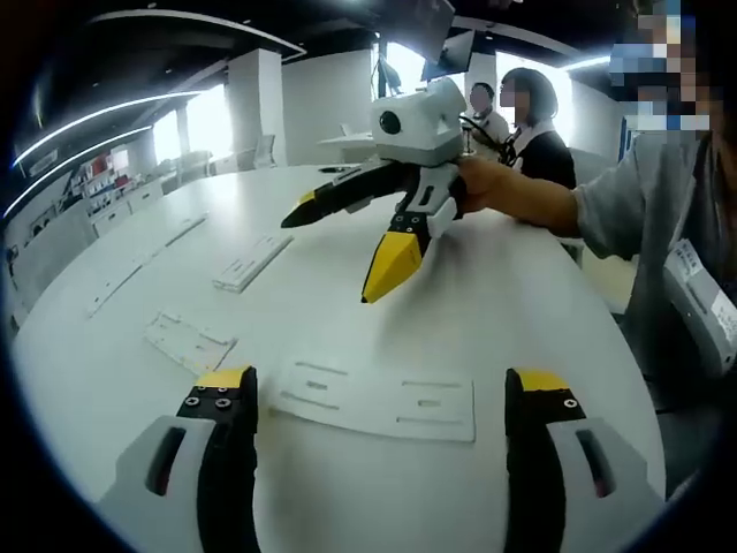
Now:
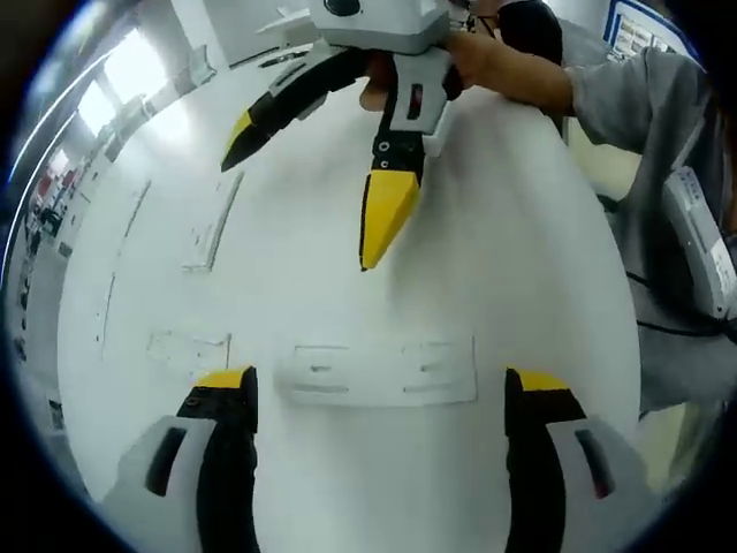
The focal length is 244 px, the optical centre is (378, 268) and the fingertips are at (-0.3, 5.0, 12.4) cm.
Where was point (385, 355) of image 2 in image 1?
[383, 385]
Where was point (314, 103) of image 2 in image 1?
[361, 201]
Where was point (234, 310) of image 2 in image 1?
[250, 323]
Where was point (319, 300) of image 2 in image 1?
[332, 333]
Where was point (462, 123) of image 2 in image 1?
[473, 236]
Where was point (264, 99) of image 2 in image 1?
[326, 186]
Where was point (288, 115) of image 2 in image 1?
[340, 204]
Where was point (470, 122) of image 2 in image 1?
[480, 236]
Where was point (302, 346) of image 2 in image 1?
[303, 363]
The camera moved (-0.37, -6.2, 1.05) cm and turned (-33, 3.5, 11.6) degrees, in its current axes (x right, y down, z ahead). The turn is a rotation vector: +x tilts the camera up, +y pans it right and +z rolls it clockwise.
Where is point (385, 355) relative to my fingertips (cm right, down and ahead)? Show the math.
Same point in image 1: (383, 385)
Lens distortion: small
Corrected for the turn = (383, 385) rotated by (33, -3.5, -11.6) degrees = (376, 236)
Parallax in y = 236 - 355 = -119 px
Pixels from centre = 236 - 268 = -32 px
Depth = (focal length * move down - pixels from centre * move ahead) / parallax = (244 * (-6.2) - (-32) * 1.05) / (-119) = (-1512.8 - (-33.6)) / (-119) = -1479.2 / (-119) = 12.4 cm
Right of the camera ≈ 0.4 cm
Down from the camera ≈ 4.6 cm
Offset = (right, down, depth) - fingertips = (0.4, 4.6, 12.4) - (-0.3, 5.0, 12.4) = (0.7, -0.4, 0.0) cm
Would closing now pinch that exact spot? yes
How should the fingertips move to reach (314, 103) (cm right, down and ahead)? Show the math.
Same point in image 1: (361, 201)
Lens distortion: too large to triangulate
Estimated depth ≈ 15.5 cm
Right of the camera ≈ -5.0 cm
Down from the camera ≈ -13.0 cm
Offset = (right, down, depth) - fingertips = (-5.0, -13.0, 15.5) - (-0.3, 5.0, 12.4) = (-4.7, -18.0, 3.1) cm
Would closing now pinch that exact spot? no
